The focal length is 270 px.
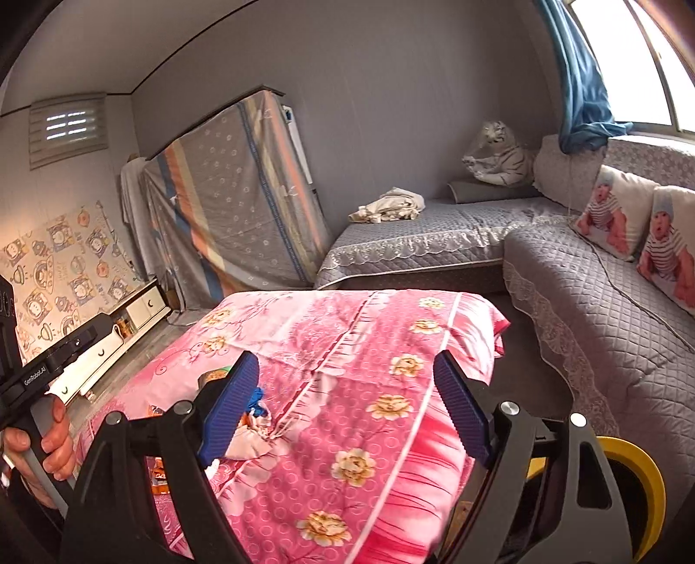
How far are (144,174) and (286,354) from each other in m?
2.633

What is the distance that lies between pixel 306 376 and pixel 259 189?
1686 millimetres

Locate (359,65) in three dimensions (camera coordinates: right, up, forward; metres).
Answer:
(0.098, 1.770, 1.650)

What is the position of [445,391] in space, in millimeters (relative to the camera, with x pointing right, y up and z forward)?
(41, -46, 100)

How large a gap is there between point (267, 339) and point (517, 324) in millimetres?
1120

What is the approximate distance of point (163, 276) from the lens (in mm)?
2363

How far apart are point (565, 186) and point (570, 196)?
0.275 feet

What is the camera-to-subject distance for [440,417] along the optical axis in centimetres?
27.7

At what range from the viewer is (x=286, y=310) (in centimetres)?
61.6

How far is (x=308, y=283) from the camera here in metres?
2.013

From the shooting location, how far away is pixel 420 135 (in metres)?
1.835

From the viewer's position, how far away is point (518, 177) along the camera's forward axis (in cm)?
157.0

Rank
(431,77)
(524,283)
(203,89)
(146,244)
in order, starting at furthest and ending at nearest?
(146,244)
(203,89)
(431,77)
(524,283)

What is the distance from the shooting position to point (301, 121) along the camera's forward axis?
1.949 meters

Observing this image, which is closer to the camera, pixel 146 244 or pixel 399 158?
pixel 399 158

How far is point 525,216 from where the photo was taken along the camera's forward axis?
1.186 m

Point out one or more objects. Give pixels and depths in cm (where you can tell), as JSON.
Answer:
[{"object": "yellow-rimmed black bin", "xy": [643, 477]}, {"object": "low white cabinet", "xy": [130, 317], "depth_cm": 199.4}, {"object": "cloth", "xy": [356, 347], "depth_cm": 43.6}]

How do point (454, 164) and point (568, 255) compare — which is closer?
point (568, 255)
